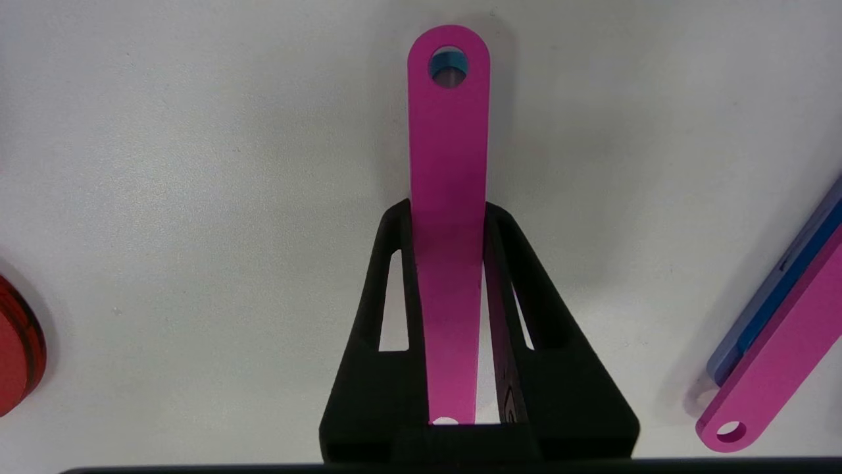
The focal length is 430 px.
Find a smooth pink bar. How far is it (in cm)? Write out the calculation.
Position in the image: (449, 165)
Opposite edges: (412, 224), (483, 224)
Size in the image = 483 - 412 = 71 px
Real size ≈ 1.8 cm
Distance from the camera = focal length × real size / size in the image = 430 × 1.8 / 71 = 10.9 cm
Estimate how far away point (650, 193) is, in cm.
12.2
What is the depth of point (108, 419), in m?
0.156
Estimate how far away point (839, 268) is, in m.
0.117
